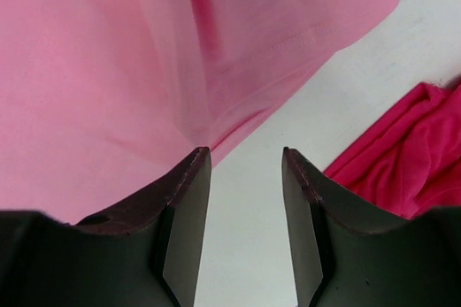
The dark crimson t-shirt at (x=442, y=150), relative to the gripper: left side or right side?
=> right
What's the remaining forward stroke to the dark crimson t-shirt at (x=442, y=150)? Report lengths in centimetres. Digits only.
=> 7
